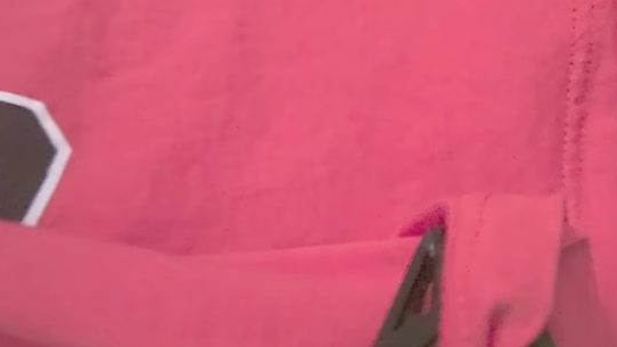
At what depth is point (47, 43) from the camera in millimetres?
172

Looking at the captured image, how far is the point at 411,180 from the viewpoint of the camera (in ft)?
0.455

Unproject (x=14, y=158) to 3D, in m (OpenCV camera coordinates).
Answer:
(-0.070, -0.003, 0.159)

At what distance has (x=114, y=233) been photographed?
146mm

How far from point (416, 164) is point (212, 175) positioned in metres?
0.050

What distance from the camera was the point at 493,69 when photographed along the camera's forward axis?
0.471ft

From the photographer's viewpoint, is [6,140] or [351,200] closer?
[351,200]

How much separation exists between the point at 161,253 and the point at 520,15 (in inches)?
4.31

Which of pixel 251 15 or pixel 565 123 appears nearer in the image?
pixel 565 123

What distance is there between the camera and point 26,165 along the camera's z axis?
0.158 meters

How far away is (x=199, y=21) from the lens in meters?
0.167

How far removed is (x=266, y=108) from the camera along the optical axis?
6.04 inches

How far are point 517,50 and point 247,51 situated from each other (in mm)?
73

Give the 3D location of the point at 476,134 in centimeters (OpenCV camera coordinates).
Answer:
(4.2, -1.0, 13.9)

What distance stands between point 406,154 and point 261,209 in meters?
0.038

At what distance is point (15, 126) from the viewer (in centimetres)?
16.3

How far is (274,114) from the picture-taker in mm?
152

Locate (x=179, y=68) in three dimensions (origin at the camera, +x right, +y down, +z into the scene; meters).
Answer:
(-0.032, -0.027, 0.162)

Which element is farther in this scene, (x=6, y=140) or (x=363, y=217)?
(x=6, y=140)

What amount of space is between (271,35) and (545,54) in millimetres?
75
